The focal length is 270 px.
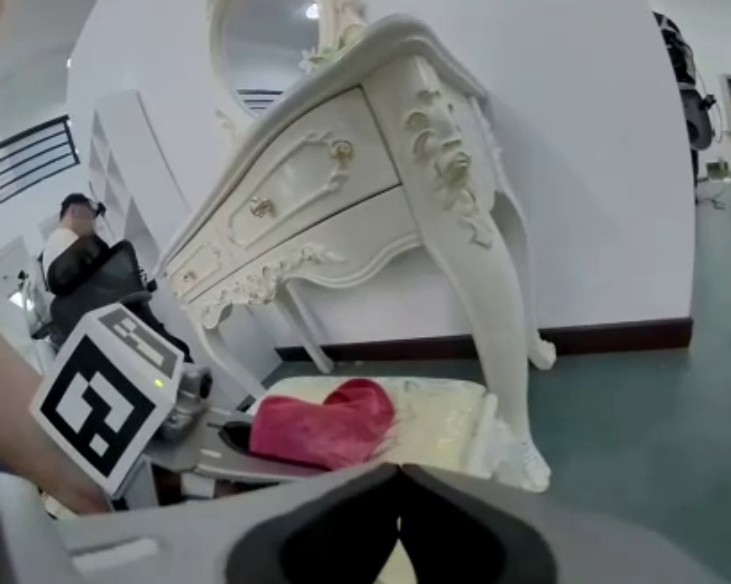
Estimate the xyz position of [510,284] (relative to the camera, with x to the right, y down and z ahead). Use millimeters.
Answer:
(166, -12, 284)

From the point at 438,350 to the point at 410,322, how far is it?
6.00 inches

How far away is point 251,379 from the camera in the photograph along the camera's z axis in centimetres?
96.5

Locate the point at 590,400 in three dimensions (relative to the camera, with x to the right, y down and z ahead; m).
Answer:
(0.571, 0.266, 0.508)

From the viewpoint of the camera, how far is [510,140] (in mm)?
548

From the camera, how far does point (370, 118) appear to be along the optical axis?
28.6cm

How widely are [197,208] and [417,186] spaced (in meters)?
0.46

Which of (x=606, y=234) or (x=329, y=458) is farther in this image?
(x=606, y=234)

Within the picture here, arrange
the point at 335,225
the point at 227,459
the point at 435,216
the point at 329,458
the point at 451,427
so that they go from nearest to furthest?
1. the point at 227,459
2. the point at 329,458
3. the point at 451,427
4. the point at 435,216
5. the point at 335,225

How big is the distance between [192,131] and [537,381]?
5.676 feet

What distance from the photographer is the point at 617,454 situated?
0.36 m

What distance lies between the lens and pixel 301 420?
7.41 inches

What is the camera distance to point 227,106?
860 mm

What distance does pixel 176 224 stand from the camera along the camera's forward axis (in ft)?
4.47

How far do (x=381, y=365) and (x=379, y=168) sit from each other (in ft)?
3.13

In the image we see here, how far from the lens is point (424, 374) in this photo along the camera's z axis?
952 millimetres

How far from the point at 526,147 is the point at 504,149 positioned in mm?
51

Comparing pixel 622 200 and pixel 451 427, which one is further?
pixel 622 200

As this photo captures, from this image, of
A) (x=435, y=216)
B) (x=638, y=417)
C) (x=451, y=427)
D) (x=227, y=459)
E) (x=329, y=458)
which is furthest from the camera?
(x=638, y=417)

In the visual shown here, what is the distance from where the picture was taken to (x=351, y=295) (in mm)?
1084

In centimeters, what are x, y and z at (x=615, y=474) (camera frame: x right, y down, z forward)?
(50.4, 36.0, 33.0)

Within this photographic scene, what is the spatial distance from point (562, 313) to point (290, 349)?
4.596 ft

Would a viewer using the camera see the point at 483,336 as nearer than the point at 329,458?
No
